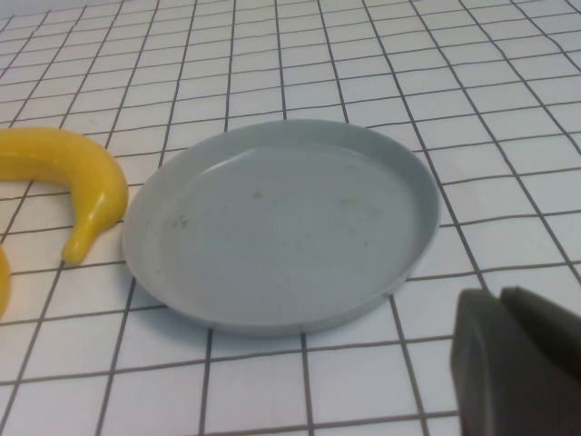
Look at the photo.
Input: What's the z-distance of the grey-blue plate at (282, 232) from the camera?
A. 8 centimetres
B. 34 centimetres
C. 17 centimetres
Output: B
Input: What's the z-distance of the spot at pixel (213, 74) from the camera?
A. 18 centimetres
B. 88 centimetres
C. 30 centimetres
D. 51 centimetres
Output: D
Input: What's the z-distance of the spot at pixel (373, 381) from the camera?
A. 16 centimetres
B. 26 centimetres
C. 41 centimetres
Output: B
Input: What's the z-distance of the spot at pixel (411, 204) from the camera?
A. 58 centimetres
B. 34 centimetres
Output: B
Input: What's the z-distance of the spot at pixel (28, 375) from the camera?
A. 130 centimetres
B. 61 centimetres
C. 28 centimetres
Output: C
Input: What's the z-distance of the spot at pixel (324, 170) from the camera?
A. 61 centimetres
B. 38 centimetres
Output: B
